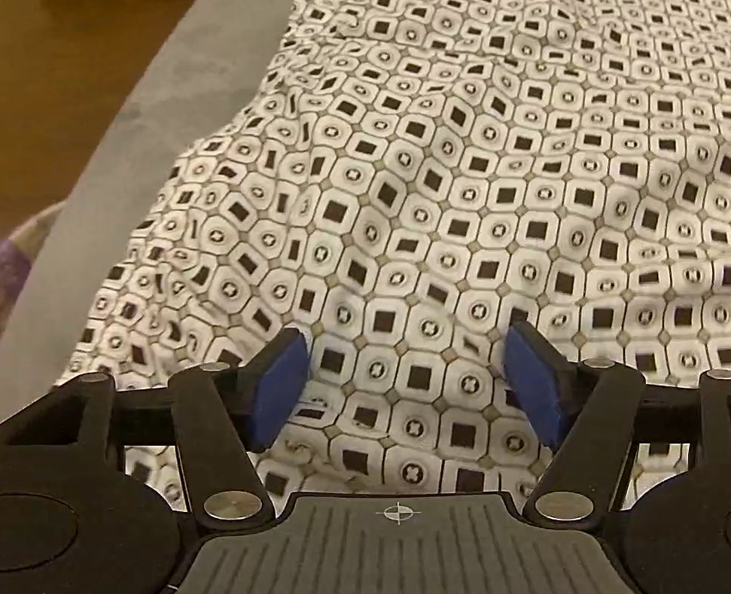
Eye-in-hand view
which is nearer, pixel [62, 335] or pixel [1, 223] pixel [62, 335]
So how far away from us is pixel [100, 181] in this picture, in m? Leave out the unit. 0.245
Please verify whether the lens is less than 0.12 m from pixel [215, 95]. No.
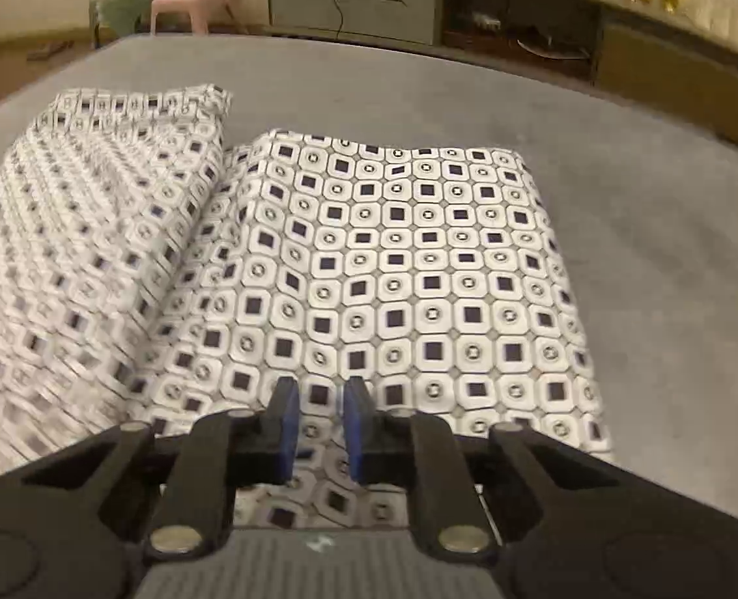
which is nearer, pixel [401, 88] or pixel [71, 470] pixel [71, 470]
So how far away from us is pixel [692, 233] in this picture, in m? Leave out the unit. 0.307
Please verify whether the lens is less than 0.27 m from pixel [382, 138]. No.
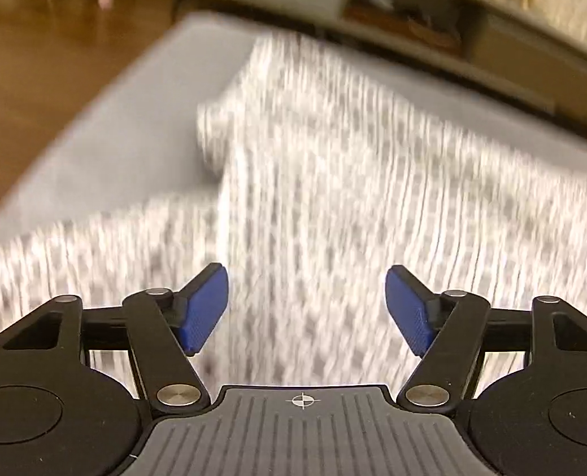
which is nearer, pixel [386, 10] or pixel [57, 207] pixel [57, 207]
So how far away from us is pixel [132, 29] in this picture, in m? Leave out the unit. 1.334
Please verify whether the lens is less than 0.99 m from pixel [383, 29]. No.
